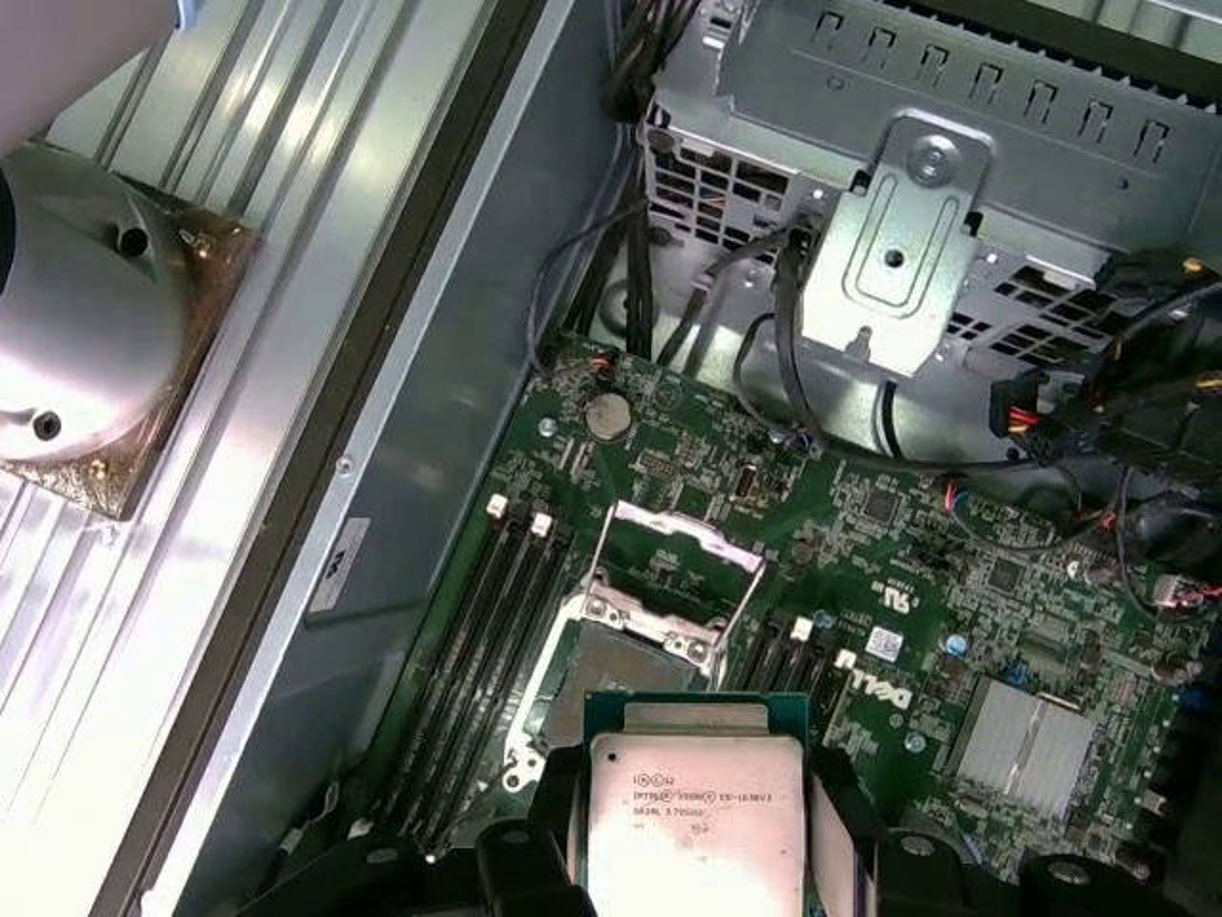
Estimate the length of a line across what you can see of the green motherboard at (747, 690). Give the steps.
Actual size ≈ 30.2 cm
Edges: (449, 567), (1122, 845)
Apparent size = sqrt((1122 - 449)^2 + (845 - 567)^2) = 728 px
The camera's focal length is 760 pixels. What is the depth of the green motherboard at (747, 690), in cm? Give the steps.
Distance from the camera = focal length * actual size / apparent size = 760 * 30.2 / 728 = 31.5 cm
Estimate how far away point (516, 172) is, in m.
0.216
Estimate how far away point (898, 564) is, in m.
0.320
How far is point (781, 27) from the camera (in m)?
0.259
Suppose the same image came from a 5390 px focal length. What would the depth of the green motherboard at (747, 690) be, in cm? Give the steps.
Distance from the camera = focal length * actual size / apparent size = 5390 * 30.2 / 728 = 223.6 cm
